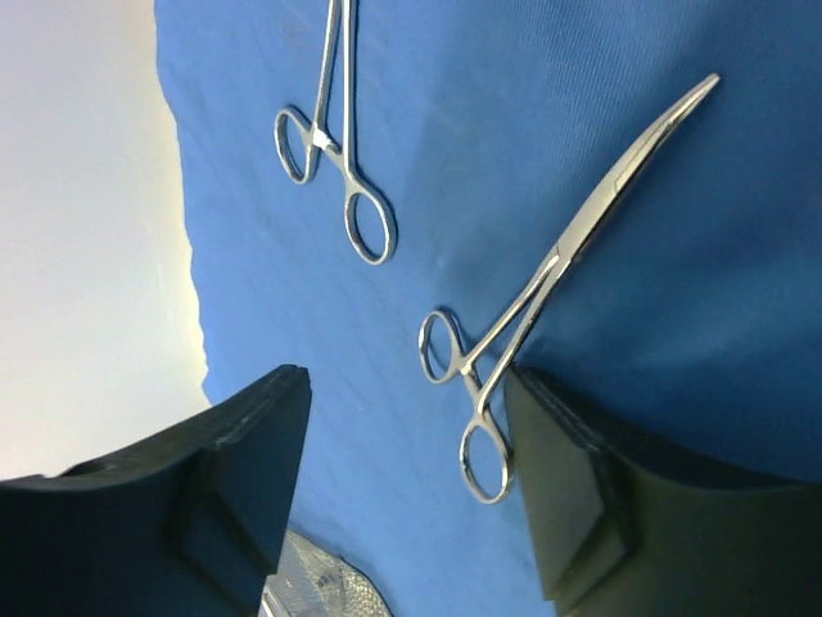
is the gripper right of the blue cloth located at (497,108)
No

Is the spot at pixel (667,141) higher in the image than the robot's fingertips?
Yes.

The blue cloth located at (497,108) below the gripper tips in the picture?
No.

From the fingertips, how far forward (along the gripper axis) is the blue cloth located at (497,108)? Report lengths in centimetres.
In the pointing direction, the distance still to close between the jaws and the blue cloth located at (497,108) is 2.7 cm.

